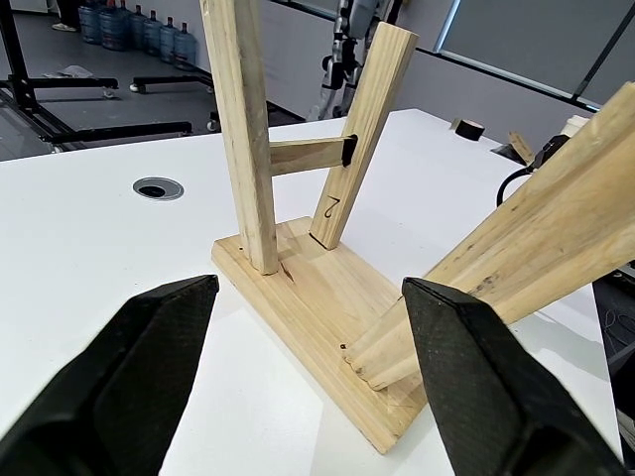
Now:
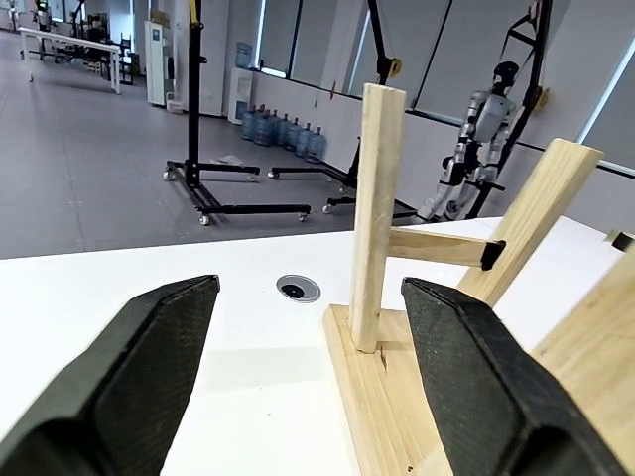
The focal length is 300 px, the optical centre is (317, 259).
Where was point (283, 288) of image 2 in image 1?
[141, 189]
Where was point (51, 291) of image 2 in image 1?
out of view
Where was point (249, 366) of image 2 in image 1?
[110, 254]
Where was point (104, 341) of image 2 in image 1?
on the gripper
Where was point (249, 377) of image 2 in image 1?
[111, 262]
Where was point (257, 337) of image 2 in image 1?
[116, 232]
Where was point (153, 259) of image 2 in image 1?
out of view
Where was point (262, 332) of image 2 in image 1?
[121, 228]
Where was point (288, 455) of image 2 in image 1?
hidden
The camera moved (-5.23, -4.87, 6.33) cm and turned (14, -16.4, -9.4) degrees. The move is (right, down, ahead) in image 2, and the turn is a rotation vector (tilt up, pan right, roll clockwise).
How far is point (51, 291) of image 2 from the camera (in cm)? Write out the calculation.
Same point in image 1: out of view, so can't triangulate
Depth ~ 29.0 cm
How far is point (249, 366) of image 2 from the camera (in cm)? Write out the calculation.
Same point in image 1: (110, 254)
Lens distortion: small
With the camera's turn undone = (110, 254) rotated by (-14, 16.4, 9.4) degrees = (214, 301)
Parallax in y = 301 - 366 = -65 px
Pixels from centre = 301 - 259 = 42 px
Depth = (focal length * move down - pixels from centre * move ahead) / parallax = (300 * (-4.87) - 42 * 6.33) / (-65) = (-1461 - 265.86) / (-65) = -1726.86 / (-65) = 26.6 cm
